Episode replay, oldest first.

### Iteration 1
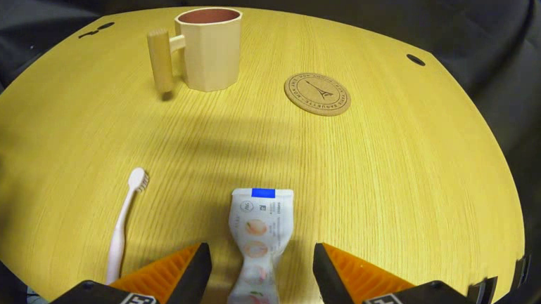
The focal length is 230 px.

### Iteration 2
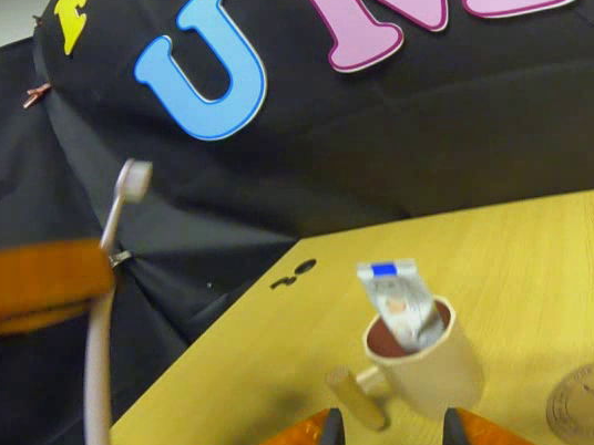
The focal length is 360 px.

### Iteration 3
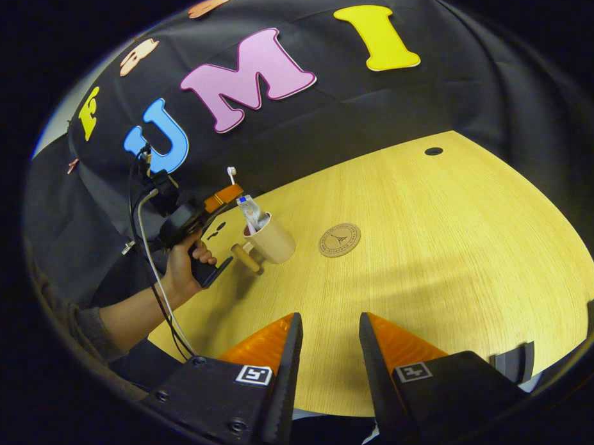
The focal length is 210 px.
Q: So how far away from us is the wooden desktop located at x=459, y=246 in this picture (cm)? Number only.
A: 22.3
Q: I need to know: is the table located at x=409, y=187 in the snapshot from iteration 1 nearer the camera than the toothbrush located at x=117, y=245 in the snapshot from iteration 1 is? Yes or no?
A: No
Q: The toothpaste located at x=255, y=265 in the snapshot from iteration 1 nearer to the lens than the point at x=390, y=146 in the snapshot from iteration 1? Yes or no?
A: Yes
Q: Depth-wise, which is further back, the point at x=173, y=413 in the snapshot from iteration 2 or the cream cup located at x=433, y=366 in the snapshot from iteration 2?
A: point at x=173, y=413 in the snapshot from iteration 2
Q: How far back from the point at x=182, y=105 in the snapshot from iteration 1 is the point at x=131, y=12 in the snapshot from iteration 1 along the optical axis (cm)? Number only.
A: 24.4
